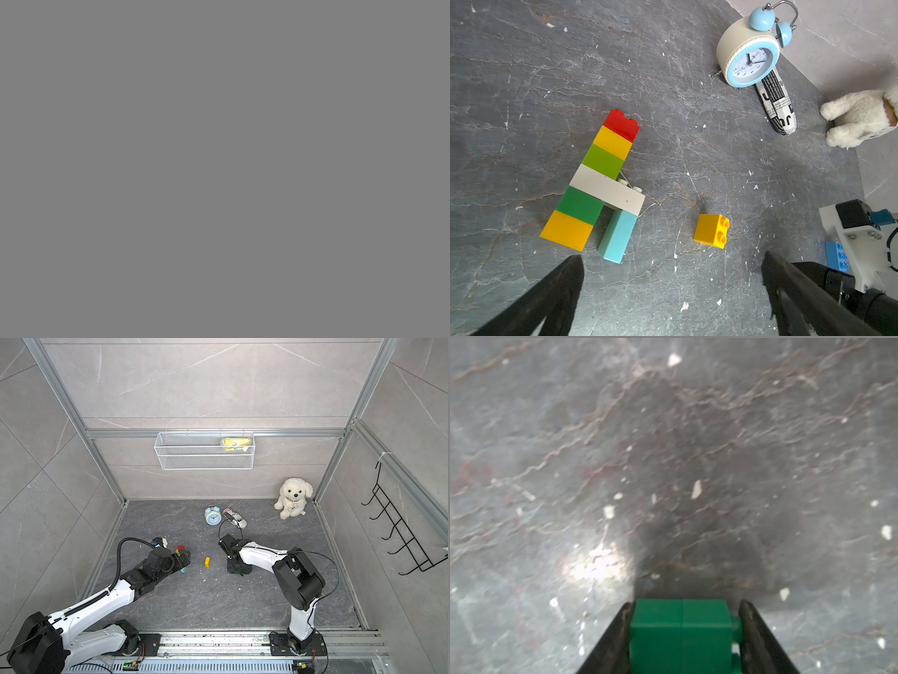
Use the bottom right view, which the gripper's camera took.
Tell me the distance from the viewpoint to the green brick at pixel (682,633).
=> about 7.9 centimetres
